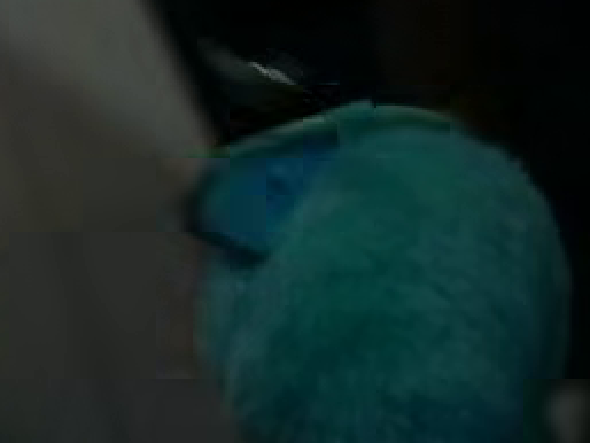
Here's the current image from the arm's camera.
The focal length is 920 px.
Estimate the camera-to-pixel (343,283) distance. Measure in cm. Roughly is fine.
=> 9
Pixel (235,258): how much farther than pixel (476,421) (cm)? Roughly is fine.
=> 2
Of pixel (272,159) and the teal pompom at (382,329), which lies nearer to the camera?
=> teal pompom at (382,329)
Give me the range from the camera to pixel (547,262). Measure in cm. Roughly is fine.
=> 10
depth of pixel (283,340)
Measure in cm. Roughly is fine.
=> 9
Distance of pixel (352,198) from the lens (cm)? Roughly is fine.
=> 10
